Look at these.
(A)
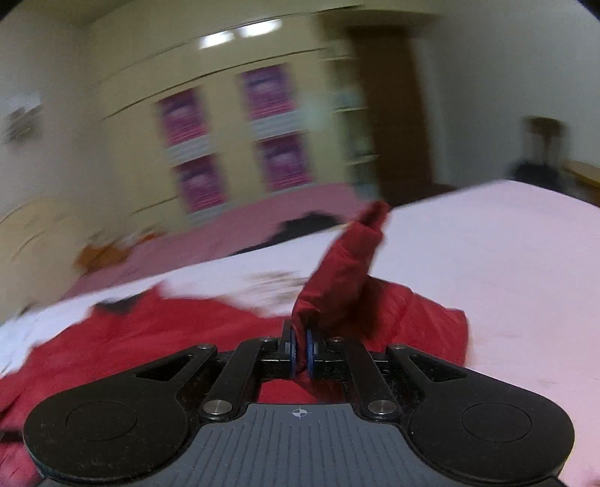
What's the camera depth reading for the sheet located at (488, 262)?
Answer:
Approximately 0.36 meters.
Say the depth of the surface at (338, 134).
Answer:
Close to 2.34 meters.
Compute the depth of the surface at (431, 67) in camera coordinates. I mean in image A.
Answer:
2.31 meters, roughly.
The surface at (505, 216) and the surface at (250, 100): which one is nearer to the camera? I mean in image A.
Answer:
The surface at (505, 216), I think.
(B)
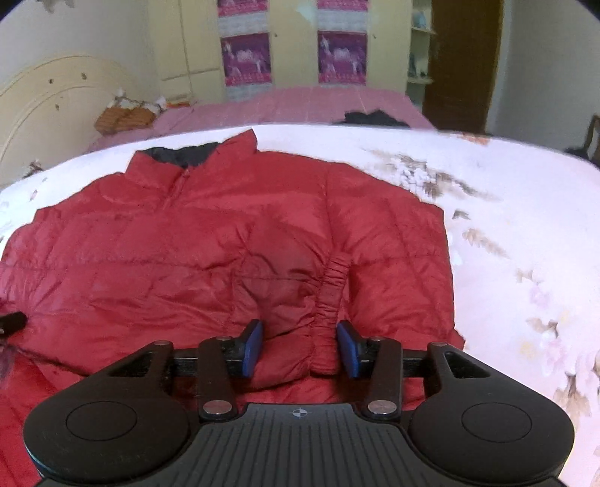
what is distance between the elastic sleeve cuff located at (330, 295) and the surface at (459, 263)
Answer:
~0.15 meters
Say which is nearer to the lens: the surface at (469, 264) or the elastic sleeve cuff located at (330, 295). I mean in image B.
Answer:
The elastic sleeve cuff located at (330, 295).
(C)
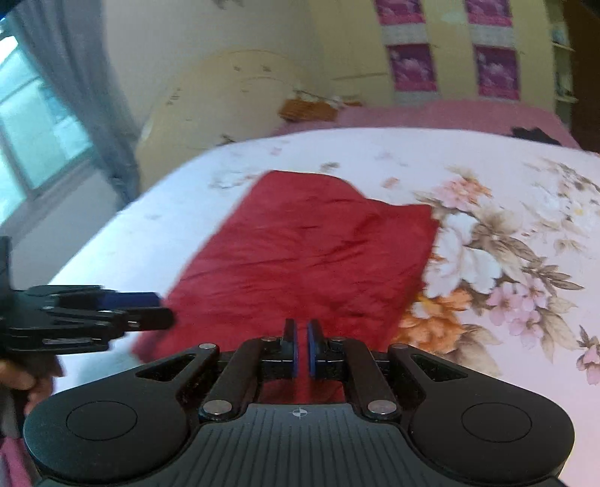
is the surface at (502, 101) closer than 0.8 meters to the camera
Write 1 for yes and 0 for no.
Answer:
0
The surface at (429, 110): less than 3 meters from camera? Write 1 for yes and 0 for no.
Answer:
1
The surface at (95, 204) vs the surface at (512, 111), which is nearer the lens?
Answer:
The surface at (95, 204) sits closer.
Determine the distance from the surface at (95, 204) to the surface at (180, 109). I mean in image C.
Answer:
It comes to 0.61 meters.
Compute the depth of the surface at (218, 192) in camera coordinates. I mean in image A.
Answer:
I'd say 2.41 meters.
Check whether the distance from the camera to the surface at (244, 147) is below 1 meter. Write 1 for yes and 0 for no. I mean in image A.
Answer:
0
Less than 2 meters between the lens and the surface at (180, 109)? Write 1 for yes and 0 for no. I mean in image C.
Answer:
1
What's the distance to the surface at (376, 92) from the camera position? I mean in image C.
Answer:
Roughly 2.14 meters.
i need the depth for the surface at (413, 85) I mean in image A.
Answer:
Around 2.47 meters.
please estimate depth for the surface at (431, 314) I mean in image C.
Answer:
Looks like 0.25 meters.
